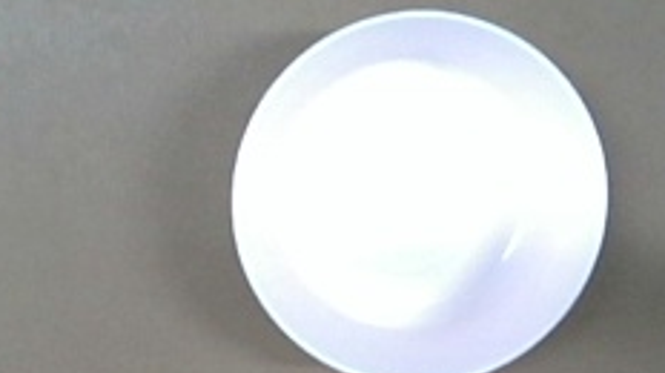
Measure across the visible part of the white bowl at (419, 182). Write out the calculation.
True size ≈ 12.2 cm
Edge pixels: (233, 199), (606, 199)
Size in the image = 606 - 233 = 373 px
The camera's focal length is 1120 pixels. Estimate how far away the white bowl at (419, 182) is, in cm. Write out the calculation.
Distance from the camera = focal length * true size / size in the image = 1120 * 12.2 / 373 = 36.6 cm
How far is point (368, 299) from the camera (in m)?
0.404
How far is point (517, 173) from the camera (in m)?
0.391
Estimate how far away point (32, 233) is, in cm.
40.6
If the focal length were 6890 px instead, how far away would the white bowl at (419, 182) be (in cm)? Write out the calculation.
Distance from the camera = focal length * true size / size in the image = 6890 * 12.2 / 373 = 225.4 cm
